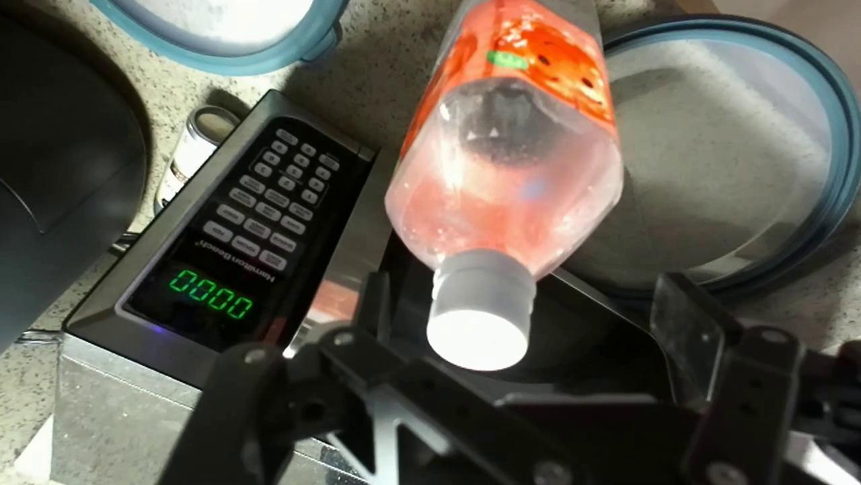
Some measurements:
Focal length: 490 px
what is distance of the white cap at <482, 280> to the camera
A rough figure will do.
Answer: Somewhere near 0.15 m.
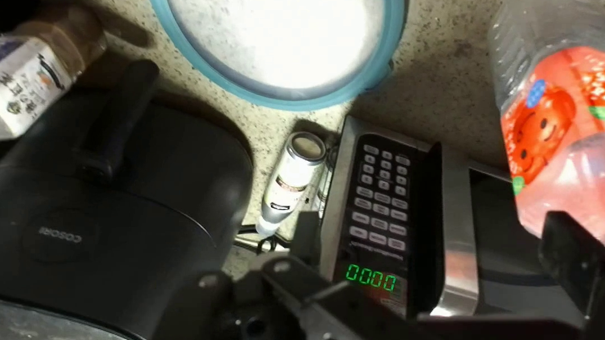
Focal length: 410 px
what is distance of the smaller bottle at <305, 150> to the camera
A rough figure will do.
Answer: Somewhere near 0.53 m.
